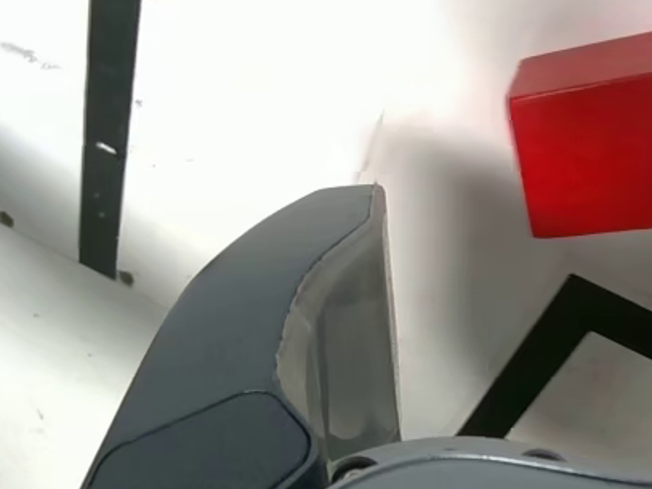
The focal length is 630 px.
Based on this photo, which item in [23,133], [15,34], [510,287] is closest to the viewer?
[510,287]

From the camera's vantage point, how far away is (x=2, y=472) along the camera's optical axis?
0.44 m

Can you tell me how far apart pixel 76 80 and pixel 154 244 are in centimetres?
7.2

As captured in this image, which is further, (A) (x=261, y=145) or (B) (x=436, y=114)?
(A) (x=261, y=145)

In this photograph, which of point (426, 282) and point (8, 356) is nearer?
point (426, 282)

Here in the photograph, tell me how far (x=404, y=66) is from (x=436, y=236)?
6.1 cm

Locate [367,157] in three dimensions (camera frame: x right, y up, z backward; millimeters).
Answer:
(15, 30, -215)

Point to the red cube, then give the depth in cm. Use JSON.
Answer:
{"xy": [603, 132], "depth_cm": 14.2}

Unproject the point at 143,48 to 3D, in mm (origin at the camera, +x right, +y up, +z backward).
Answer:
(-64, 69, -226)

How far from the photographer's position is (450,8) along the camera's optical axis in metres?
0.18

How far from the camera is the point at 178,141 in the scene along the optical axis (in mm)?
241

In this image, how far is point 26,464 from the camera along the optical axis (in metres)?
0.42

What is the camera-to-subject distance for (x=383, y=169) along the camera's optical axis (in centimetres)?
21.5

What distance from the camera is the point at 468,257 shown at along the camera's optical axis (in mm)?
221

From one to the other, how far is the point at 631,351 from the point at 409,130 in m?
0.11

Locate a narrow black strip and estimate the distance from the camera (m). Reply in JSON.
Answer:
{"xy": [112, 106], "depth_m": 0.244}

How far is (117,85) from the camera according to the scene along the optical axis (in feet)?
0.78

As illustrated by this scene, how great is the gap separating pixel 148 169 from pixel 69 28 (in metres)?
0.06

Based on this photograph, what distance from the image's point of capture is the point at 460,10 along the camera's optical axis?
179 millimetres
